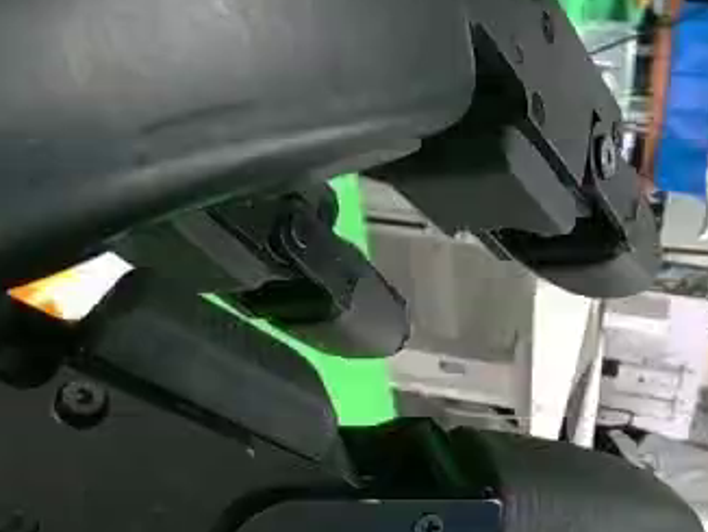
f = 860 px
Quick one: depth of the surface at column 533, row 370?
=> Looks like 1305 mm.
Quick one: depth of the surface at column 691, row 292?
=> Looks like 6970 mm.
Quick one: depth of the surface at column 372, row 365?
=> Looks like 688 mm.
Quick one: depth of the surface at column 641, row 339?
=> Looks like 7117 mm.
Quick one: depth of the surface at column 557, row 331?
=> Looks like 1458 mm.
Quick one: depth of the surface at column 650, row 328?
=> Looks like 7086 mm.
